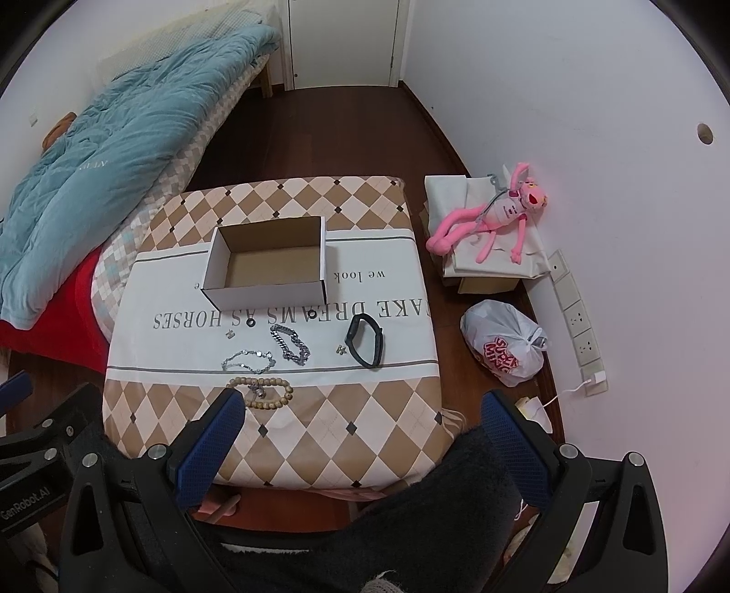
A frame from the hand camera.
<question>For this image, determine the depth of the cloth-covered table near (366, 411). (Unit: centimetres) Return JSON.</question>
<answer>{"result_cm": 36.3}</answer>
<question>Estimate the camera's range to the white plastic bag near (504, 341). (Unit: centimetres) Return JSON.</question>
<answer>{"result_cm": 71.2}</answer>
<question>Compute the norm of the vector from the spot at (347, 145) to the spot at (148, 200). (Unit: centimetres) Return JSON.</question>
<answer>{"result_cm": 113.7}</answer>
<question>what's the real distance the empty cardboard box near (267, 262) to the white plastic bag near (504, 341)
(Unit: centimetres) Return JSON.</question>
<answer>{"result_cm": 63.8}</answer>
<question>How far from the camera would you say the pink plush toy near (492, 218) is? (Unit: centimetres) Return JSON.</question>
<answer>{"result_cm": 81.1}</answer>
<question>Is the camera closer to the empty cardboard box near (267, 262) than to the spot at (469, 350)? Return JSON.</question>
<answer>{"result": true}</answer>
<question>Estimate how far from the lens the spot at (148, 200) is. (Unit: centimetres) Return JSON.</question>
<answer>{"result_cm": 51.2}</answer>
